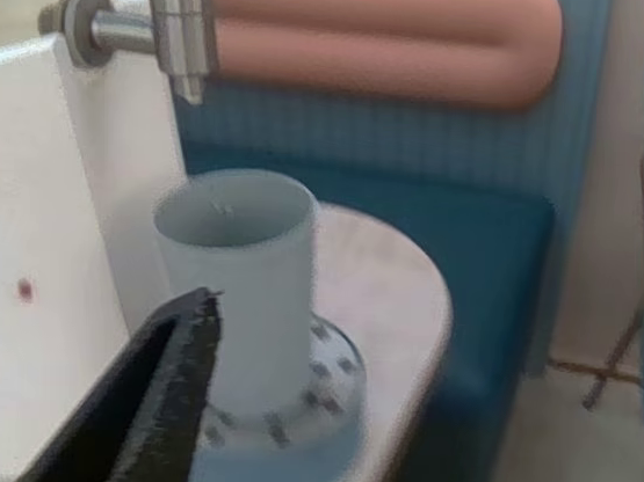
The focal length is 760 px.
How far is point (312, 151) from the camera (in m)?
1.495
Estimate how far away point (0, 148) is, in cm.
33.6
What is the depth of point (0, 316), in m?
0.378
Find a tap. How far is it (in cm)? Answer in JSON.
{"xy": [102, 31], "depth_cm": 34.8}
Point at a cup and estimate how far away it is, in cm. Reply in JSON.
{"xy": [237, 220], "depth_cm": 41.8}
